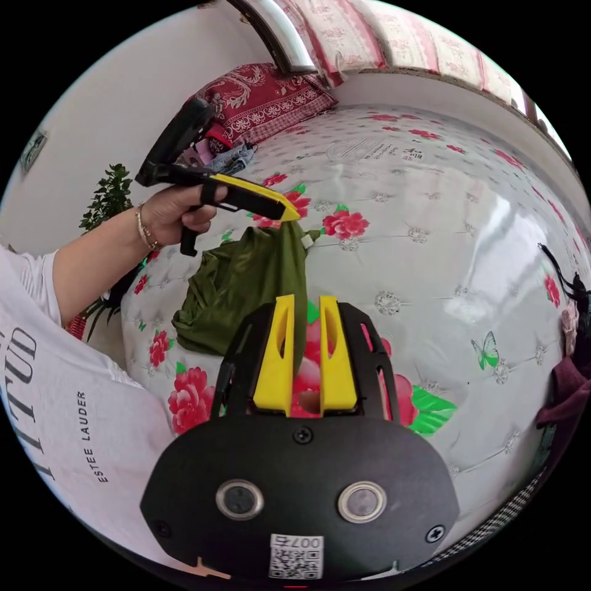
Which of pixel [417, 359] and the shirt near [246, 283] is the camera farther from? the shirt near [246, 283]
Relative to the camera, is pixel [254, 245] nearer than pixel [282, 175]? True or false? true
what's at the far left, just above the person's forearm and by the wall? a green leafy plant
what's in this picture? A fisheye view over a bed with a floral cover, where a person in a white top uses a black and yellow hand-held gripper to hold a green cloth, with another black and yellow gripper in the foreground.
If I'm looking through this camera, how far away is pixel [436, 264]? approx. 26.4 cm
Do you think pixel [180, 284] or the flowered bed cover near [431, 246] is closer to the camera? the flowered bed cover near [431, 246]
